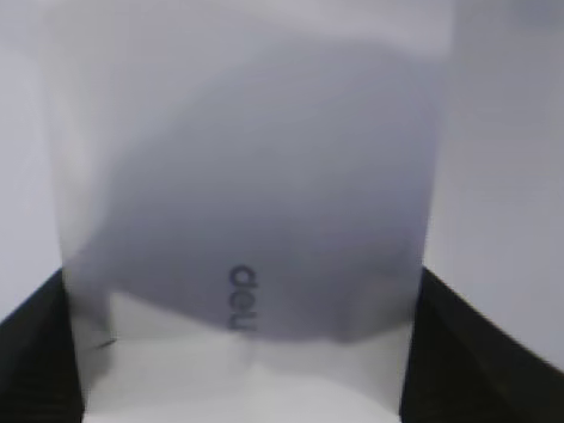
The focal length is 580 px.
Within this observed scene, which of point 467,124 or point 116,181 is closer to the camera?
point 116,181

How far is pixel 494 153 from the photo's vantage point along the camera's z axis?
0.280m

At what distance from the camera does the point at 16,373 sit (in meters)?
0.079

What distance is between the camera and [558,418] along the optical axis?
0.072 meters

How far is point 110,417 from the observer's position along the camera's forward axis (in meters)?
0.112

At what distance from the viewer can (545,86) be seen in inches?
10.84

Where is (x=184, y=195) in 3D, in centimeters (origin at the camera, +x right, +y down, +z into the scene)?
(-1.5, -0.3, 9.1)

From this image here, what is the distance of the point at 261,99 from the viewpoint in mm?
86

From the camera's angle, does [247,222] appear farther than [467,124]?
No

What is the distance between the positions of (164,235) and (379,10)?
0.048 meters

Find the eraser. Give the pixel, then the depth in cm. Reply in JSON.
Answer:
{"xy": [244, 149], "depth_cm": 8.9}

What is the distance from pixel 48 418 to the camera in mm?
91

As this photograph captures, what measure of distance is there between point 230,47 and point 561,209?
0.823ft

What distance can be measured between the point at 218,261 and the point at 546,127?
0.231m

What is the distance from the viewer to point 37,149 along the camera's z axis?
253 millimetres

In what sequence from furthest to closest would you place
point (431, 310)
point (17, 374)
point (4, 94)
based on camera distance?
1. point (4, 94)
2. point (431, 310)
3. point (17, 374)

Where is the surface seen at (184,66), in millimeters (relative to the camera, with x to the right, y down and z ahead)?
(-14, -21, 83)

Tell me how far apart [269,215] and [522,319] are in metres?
0.245
